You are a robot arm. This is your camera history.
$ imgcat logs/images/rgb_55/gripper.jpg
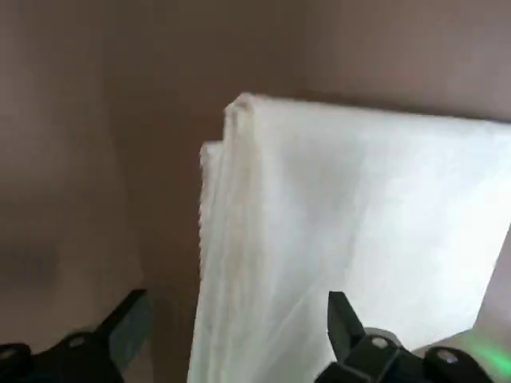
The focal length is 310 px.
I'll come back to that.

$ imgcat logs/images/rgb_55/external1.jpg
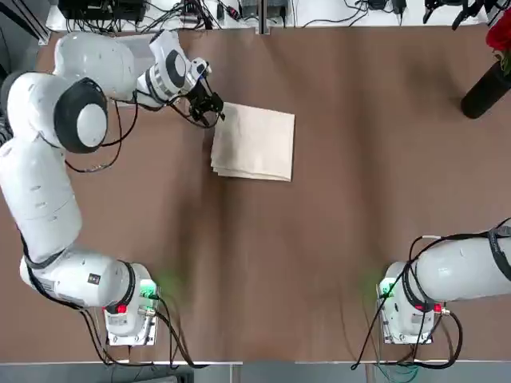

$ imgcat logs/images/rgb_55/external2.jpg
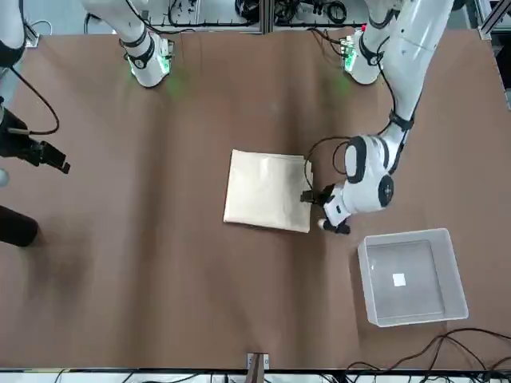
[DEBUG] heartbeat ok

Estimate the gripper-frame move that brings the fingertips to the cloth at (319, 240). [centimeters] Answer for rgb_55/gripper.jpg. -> right 5.1 cm, up 1.2 cm, forward 6.1 cm
